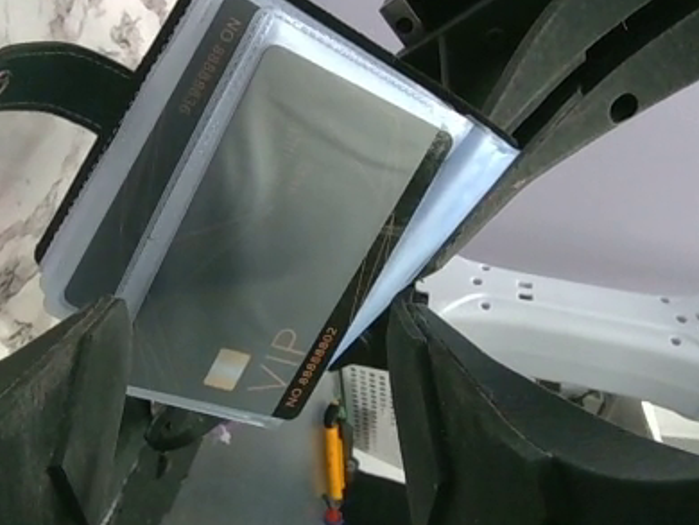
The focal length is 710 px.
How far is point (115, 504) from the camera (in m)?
0.380
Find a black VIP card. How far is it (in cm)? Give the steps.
Location: (312, 185)
Endpoints: (205, 402), (362, 88)
Size in the image = √((362 − 205)² + (402 − 88)²) = 351 px
Actual size ≈ 8.4 cm
Depth = focal length × actual size ÷ size in the image = 710 × 8.4 ÷ 351 = 17.0 cm
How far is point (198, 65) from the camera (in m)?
0.153
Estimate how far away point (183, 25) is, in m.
0.154
